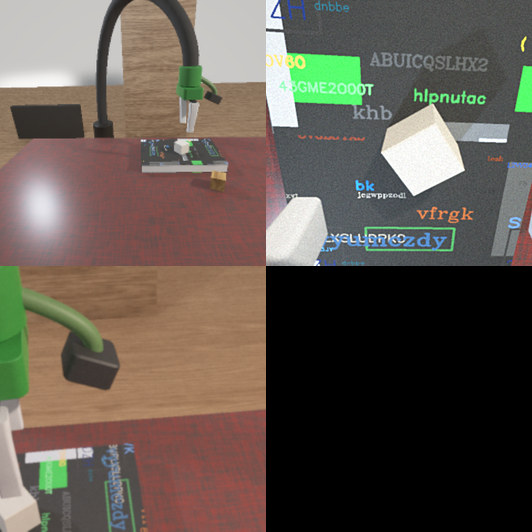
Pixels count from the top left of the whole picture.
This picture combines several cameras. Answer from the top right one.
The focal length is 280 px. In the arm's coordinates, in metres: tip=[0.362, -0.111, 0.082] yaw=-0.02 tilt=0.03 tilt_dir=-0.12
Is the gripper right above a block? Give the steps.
Block: pixel (422, 150)
Spot straight below the gripper: (425, 145)
Gap right in the image ≈ -0.002 m
Gap up in the image ≈ -0.003 m
Image right, in the arm's axes = (cos(yaw), sin(yaw)) = (cos(-0.02), sin(-0.02)) = (1.000, -0.020)
Image up, in the arm's axes = (-sin(yaw), cos(yaw)) = (0.020, 1.000)
Move = gap right · image right + gap up · image up = -0.002 · (1.000, -0.020) + (-0.003) · (0.020, 1.000) = (-0.002, -0.003) m
New position = tip + move = (0.362, -0.111) + (-0.002, -0.003) = (0.360, -0.114) m
Distance to move = √((-0.002)² + (-0.003)²) = 0.004 m
Lined up (within 0.02 m)? 0.004 < 0.02, so yes
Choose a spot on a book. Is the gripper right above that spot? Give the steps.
Book: pixel (388, 79)
Spot straight below the gripper: (425, 145)
Gap right in the image ≈ -0.021 m
Gap up in the image ≈ 0.027 m
Image right, in the arm's axes = (cos(yaw), sin(yaw)) = (cos(-0.02), sin(-0.02)) = (1.000, -0.020)
Image up, in the arm's axes = (-sin(yaw), cos(yaw)) = (0.020, 1.000)
Move = gap right · image right + gap up · image up = -0.021 · (1.000, -0.020) + 0.027 · (0.020, 1.000) = (-0.020, 0.027) m
New position = tip + move = (0.362, -0.111) + (-0.020, 0.027) = (0.342, -0.084) m
Distance to move = √((-0.020)² + 0.027²) = 0.034 m
Lined up (within 0.02 m)? 0.034 ≥ 0.02, so no
